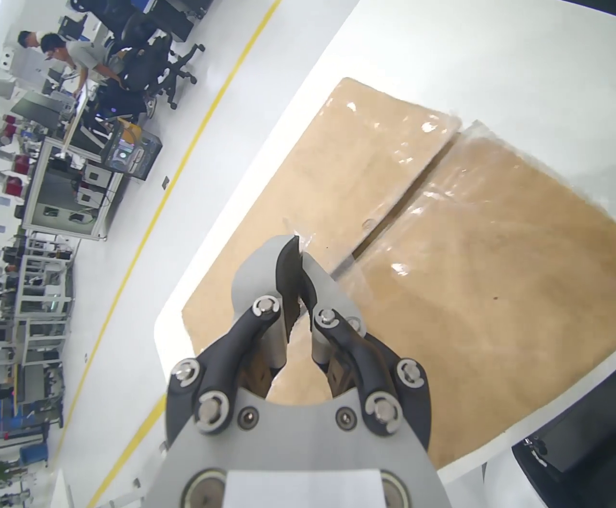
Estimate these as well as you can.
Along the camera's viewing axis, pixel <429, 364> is 0.13 m out.
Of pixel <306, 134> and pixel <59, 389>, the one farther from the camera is pixel <59, 389>.
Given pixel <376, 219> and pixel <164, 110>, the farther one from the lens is pixel <164, 110>.
